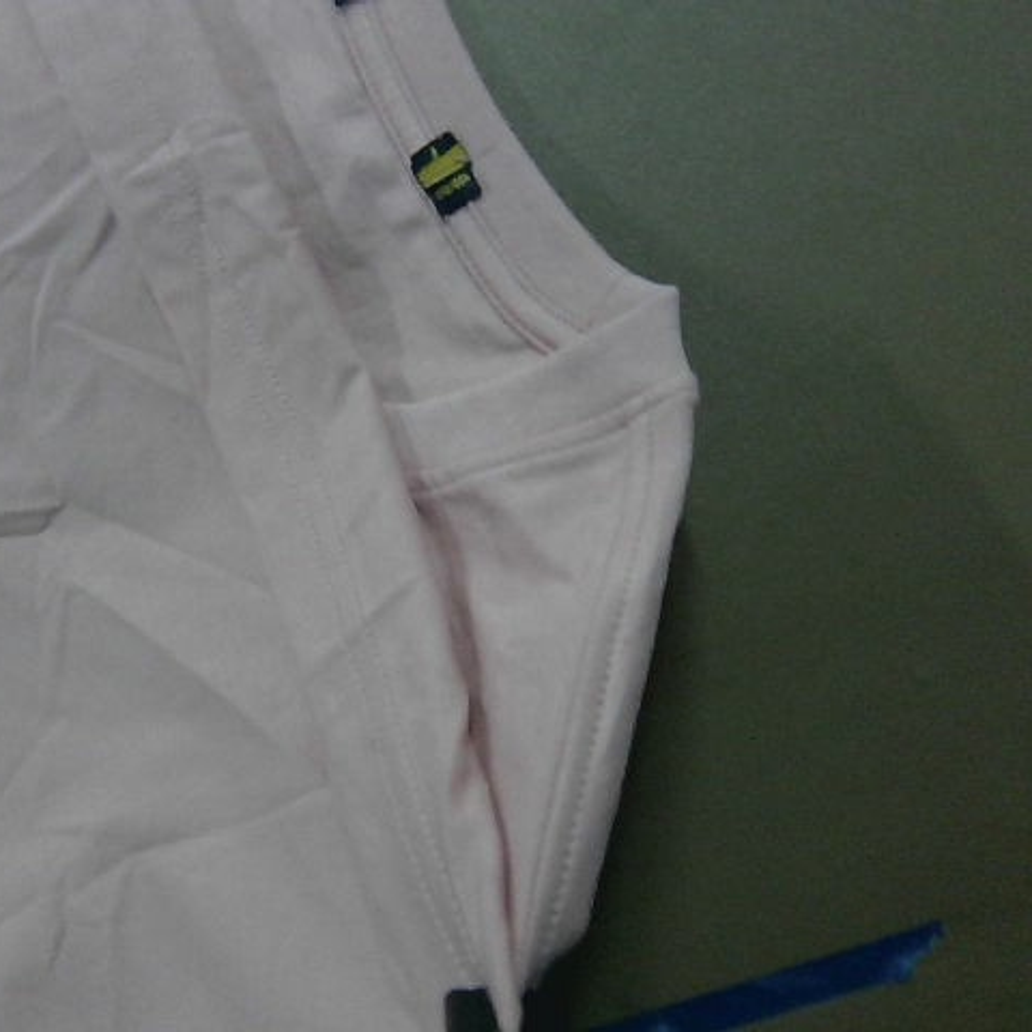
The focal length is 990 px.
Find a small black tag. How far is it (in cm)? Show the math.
Pixel: (443, 166)
Edges: (428, 143), (465, 203)
Size in the image = √((465 − 428)² + (203 − 143)²) = 70 px
Actual size ≈ 1.6 cm
Distance from the camera = focal length × actual size / size in the image = 990 × 1.6 / 70 = 22.6 cm
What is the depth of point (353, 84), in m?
0.23
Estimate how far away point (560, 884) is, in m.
0.17
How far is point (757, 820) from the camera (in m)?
0.22
